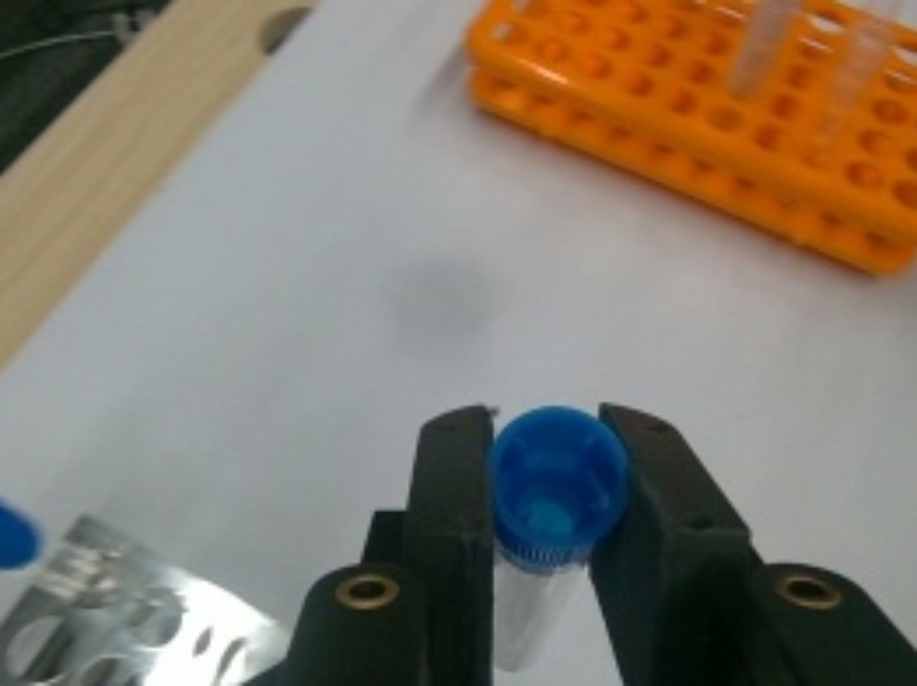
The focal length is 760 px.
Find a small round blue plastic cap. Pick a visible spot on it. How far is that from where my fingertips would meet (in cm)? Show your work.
Where the fingertips would meet: pixel (537, 471), depth ≈ 11.4 cm
Small round blue plastic cap: pixel (558, 460), depth ≈ 9.6 cm
Ahead = object depth - fingertip depth = 9.6 - 11.4 = -1.8 cm
Right of the fingertips ≈ 0.1 cm
Down from the fingertips ≈ -0.2 cm
Total distance = √(ahead² + right² + down²) = √((-1.8)² + 0.1² + (-0.2)²) = 1.8 cm
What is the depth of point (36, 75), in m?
1.294
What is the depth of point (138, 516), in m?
0.316
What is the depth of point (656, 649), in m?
0.079
